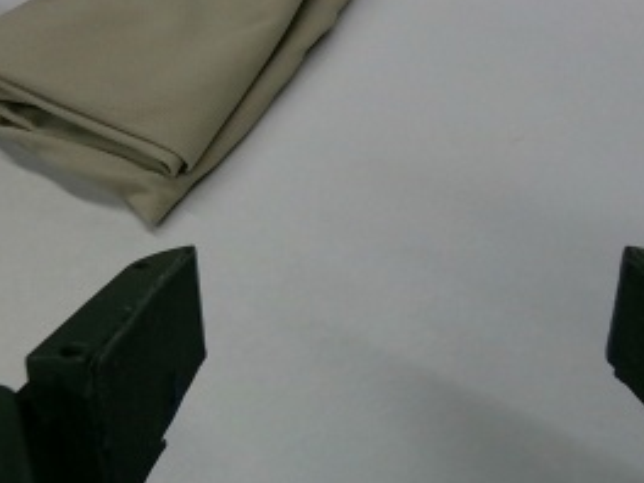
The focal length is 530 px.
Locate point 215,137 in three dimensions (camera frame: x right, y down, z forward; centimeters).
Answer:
(-4.0, -4.0, 20.5)

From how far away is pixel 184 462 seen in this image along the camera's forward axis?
5.40 inches

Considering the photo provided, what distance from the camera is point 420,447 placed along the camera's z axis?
0.432 feet

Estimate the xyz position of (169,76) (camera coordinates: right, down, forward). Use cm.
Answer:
(-5.6, -6.1, 20.0)

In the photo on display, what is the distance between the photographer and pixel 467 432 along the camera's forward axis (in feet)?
0.434

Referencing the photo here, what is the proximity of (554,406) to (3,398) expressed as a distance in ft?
0.400

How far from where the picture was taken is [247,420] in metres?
0.142

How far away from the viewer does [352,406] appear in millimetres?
140

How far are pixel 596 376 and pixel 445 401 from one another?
0.135 feet

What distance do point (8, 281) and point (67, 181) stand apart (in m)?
0.046

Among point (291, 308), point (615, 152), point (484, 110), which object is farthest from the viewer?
point (484, 110)

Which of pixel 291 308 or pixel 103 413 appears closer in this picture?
pixel 103 413

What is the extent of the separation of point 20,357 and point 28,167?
0.287 feet

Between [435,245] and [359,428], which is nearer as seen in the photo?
[359,428]

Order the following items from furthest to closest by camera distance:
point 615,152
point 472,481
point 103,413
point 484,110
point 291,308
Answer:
point 484,110
point 615,152
point 291,308
point 472,481
point 103,413

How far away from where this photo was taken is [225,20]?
223 millimetres

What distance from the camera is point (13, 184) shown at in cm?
21.1

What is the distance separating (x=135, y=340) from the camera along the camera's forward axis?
0.073 metres

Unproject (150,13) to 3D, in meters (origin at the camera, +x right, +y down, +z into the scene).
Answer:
(-0.072, -0.096, 0.227)

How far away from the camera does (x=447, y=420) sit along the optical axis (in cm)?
13.5

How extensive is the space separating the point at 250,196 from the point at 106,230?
0.051 meters

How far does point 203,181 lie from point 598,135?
148 millimetres

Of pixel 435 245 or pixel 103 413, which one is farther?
pixel 435 245
